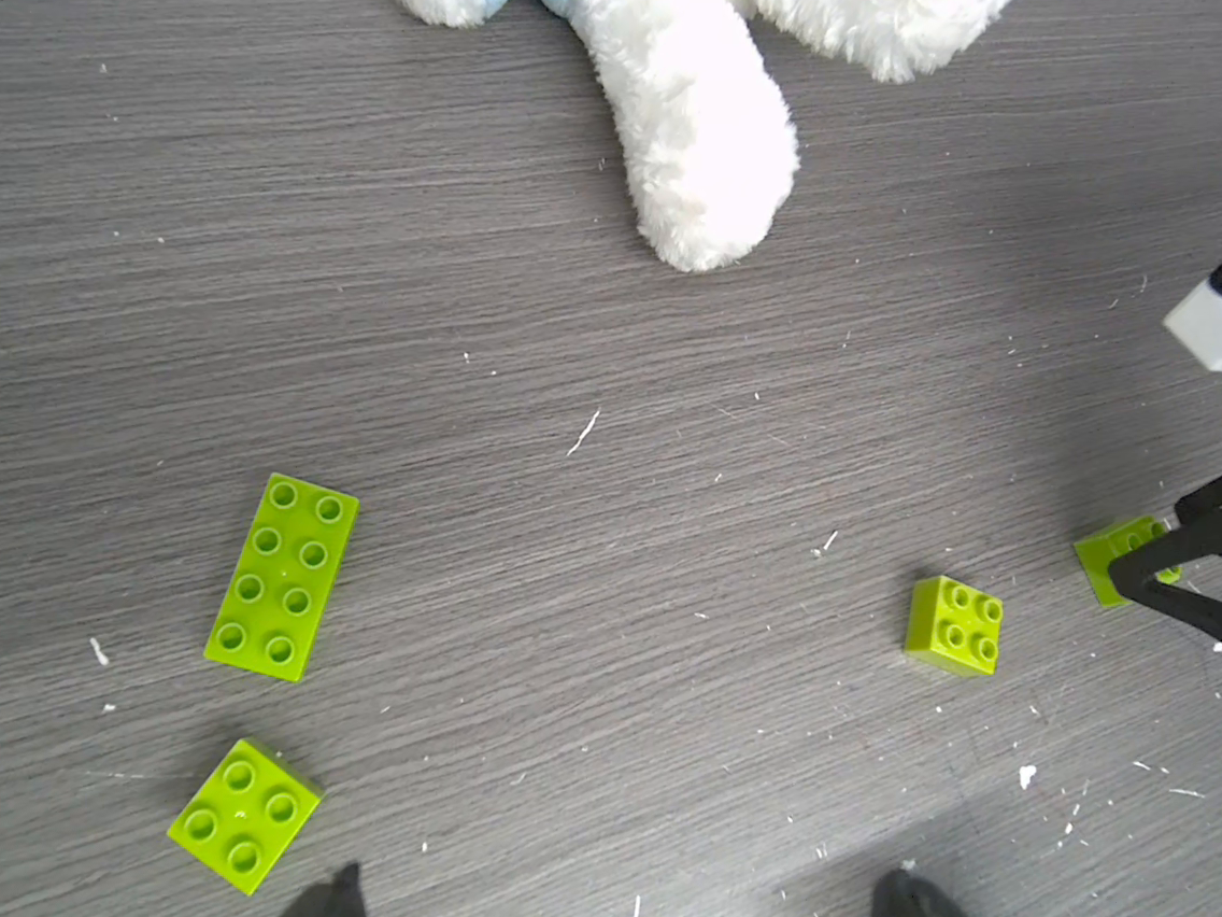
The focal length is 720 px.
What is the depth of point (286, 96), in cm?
30.3
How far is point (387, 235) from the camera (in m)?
0.30
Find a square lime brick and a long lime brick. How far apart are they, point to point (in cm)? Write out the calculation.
Square lime brick: pixel (245, 814), depth ≈ 22.4 cm
Long lime brick: pixel (283, 575), depth ≈ 25.1 cm
Gap across the image ≈ 6.7 cm
Depth gap = 25.1 - 22.4 = 2.7 cm
Straight-line distance = √(gap across the image² + depth gap²) = √(6.7² + 2.7²) = 7.2 cm
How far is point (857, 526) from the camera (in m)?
0.33
